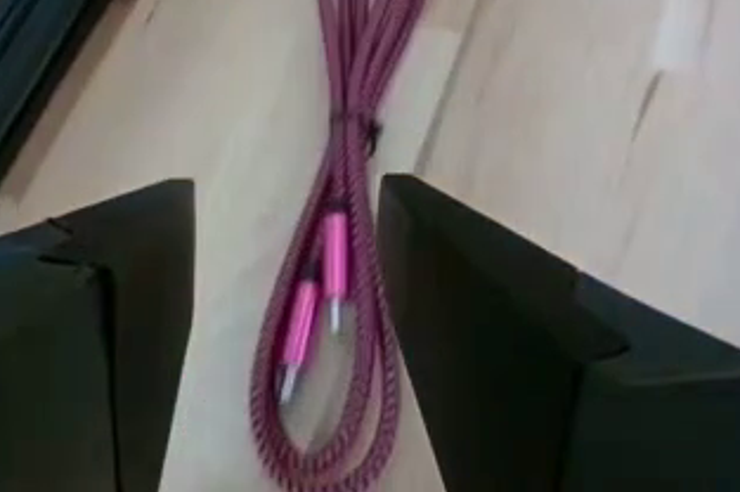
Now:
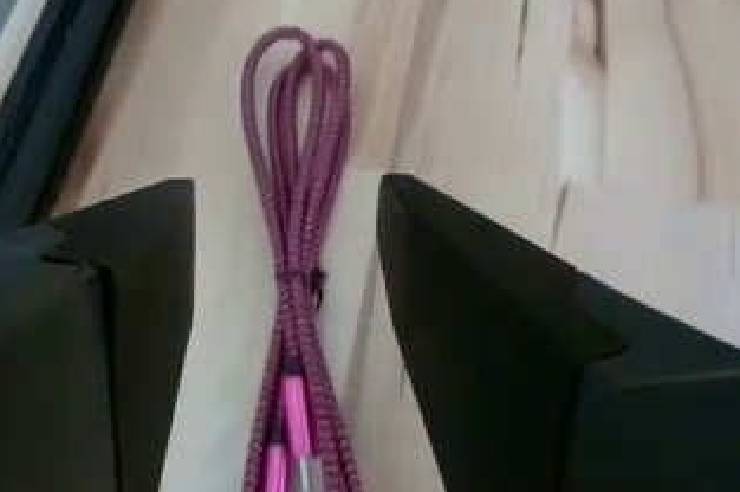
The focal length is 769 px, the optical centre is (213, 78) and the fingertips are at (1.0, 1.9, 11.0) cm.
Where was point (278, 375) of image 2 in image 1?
[318, 214]
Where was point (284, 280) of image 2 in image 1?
[340, 121]
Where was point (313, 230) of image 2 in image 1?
[374, 83]
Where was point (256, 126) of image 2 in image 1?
out of view
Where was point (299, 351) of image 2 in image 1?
[345, 190]
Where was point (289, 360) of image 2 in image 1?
[333, 199]
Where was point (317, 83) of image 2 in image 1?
out of view
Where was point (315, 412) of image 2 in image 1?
[355, 253]
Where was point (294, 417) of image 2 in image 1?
[331, 254]
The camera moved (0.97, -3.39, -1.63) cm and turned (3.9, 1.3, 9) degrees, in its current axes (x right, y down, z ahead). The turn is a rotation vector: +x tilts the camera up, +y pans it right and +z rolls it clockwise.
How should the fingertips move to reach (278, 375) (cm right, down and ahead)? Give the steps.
Match in image 1: (318, 214)
Lens distortion: small
With the camera's turn undone = (318, 214) rotated by (-3.9, -1.3, -9) degrees = (326, 251)
Disparity in y = 251 − 375 = -124 px
Pixels from centre = 251 − 78 = 173 px
Depth = (focal length × move down − pixels from centre × move ahead) ÷ disparity = (769 × (-3.39) − 173 × (-1.63)) ÷ (-124) = (-2606.91 − (-281.99)) ÷ (-124) = -2324.92 ÷ (-124) = 18.7 cm
Right of the camera = (x − centre x) × depth ÷ focal length = (278 − 213) × 18.7 ÷ 769 = 1.6 cm
Down from the camera = (y − centre y) × depth ÷ focal length = (375 − 78) × 18.7 ÷ 769 = 7.2 cm
From the fingertips = (right, down, depth) − fingertips = (1.6, 7.2, 18.7) − (1.0, 1.9, 11.0) = (0.6, 5.3, 7.7) cm
Would the fingertips close on that exact spot? no
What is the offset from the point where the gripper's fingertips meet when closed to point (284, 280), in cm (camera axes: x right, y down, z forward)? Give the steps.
Match in image 1: (340, 121)
Lens distortion: small
With the camera's turn undone = (340, 121) rotated by (-3.9, -1.3, -9) degrees = (332, 154)
Disparity in y = 154 − 280 = -126 px
Pixels from centre = 154 − 78 = 76 px
Depth = (focal length × move down − pixels from centre × move ahead) ÷ disparity = (769 × (-3.39) − 76 × (-1.63)) ÷ (-126) = (-2606.91 − (-123.88)) ÷ (-126) = -2483.03 ÷ (-126) = 19.7 cm
Right of the camera = (x − centre x) × depth ÷ focal length = (284 − 213) × 19.7 ÷ 769 = 1.8 cm
Down from the camera = (y − centre y) × depth ÷ focal length = (280 − 78) × 19.7 ÷ 769 = 5.2 cm
From the fingertips = (right, down, depth) − fingertips = (1.8, 5.2, 19.7) − (1.0, 1.9, 11.0) = (0.8, 3.3, 8.7) cm
Would the fingertips close on that exact spot? no
